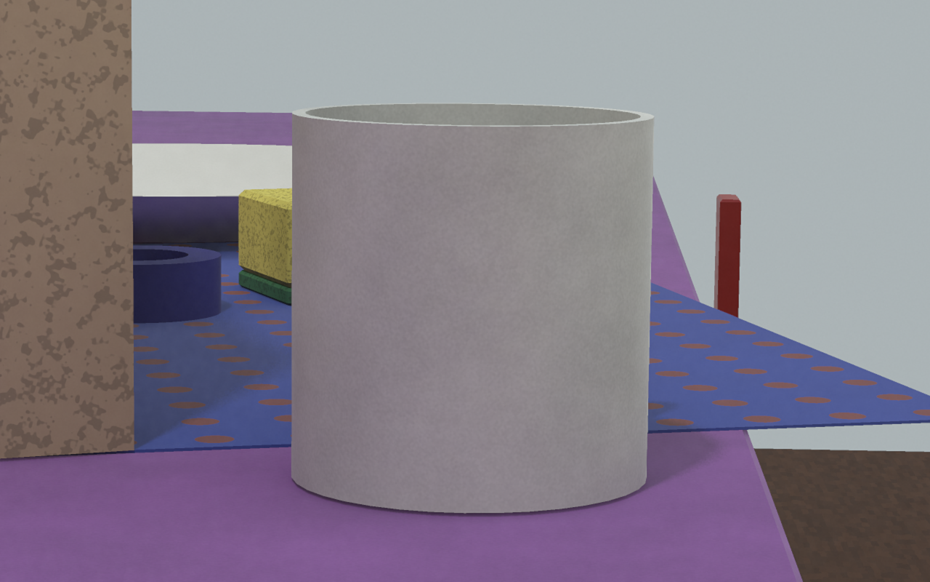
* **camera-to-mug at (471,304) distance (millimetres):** 535
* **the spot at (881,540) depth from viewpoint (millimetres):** 4558
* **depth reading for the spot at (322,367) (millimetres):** 554
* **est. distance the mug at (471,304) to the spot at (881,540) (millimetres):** 4117
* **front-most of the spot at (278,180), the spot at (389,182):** spot at (389,182)
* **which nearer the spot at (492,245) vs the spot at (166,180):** spot at (492,245)
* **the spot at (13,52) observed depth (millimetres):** 583
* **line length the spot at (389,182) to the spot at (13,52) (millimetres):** 105
